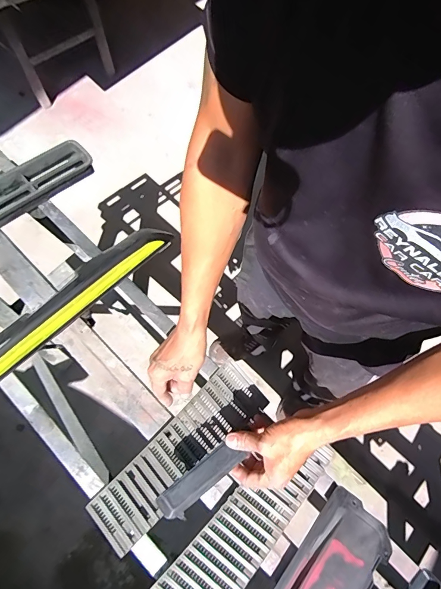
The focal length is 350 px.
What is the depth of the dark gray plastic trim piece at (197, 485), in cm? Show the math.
Endpoints: (163, 517), (235, 449)
Real size ≈ 13.0 cm
Size in pixels = sqrt((235 - 163)^2 + (517 - 449)^2) = 99 px
Distance = focal length * real size / size in pixels = 350 * 13.0 / 99 = 46.0 cm
